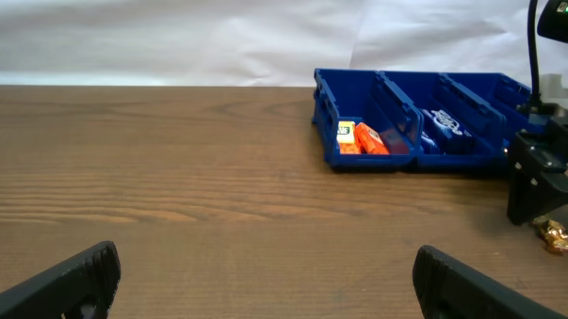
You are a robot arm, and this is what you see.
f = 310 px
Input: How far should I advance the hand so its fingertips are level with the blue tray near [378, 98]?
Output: 14.7in
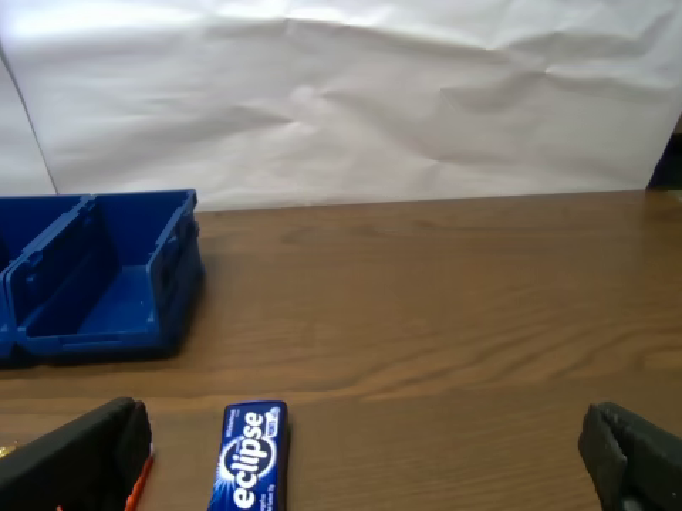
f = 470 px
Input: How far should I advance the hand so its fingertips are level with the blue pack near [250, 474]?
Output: 3.6in
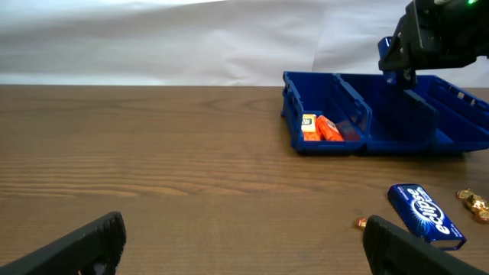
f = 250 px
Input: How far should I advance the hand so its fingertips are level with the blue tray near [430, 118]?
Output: 11.0in
